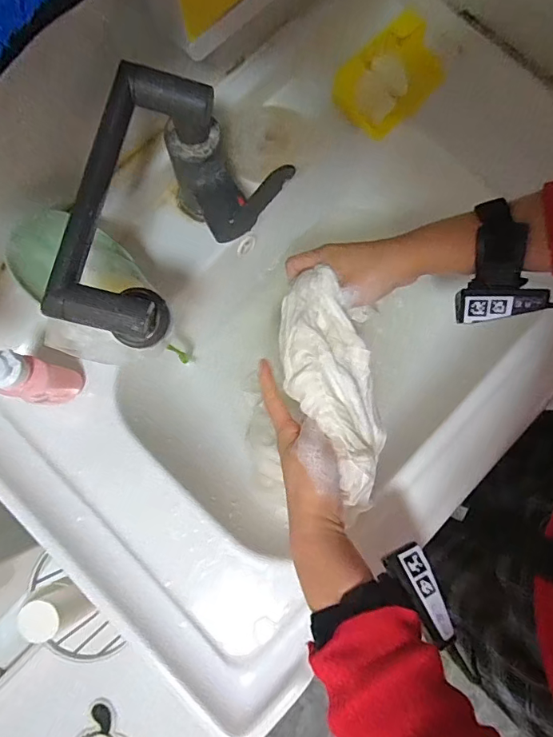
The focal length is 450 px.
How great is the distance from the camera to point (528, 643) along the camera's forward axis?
0.38 meters

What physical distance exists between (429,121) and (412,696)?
546mm

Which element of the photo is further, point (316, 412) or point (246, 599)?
point (246, 599)

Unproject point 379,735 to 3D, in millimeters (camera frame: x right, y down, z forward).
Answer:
(58, 207, 253)

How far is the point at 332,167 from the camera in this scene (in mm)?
559

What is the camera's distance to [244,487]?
501 millimetres

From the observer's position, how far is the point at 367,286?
0.41 meters

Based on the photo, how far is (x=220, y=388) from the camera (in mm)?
573

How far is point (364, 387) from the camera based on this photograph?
0.40 metres

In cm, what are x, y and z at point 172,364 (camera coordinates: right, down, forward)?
(-12.7, -0.5, 54.6)

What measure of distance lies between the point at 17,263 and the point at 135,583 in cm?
30.3

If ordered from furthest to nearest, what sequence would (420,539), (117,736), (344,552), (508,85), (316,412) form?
(117,736)
(508,85)
(420,539)
(316,412)
(344,552)

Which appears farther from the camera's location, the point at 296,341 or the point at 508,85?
the point at 508,85

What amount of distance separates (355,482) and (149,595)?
0.22m

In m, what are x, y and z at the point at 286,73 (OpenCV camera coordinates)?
(0.012, -0.342, 0.519)

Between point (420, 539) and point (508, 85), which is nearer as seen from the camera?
point (420, 539)

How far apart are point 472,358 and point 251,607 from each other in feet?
1.18

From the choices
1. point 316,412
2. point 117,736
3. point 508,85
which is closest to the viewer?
point 316,412

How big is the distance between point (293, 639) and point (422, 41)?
2.120ft

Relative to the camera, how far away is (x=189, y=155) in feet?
1.25

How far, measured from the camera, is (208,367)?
0.57 meters

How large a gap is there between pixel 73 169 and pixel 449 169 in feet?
1.36

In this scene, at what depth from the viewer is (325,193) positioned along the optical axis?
587 mm
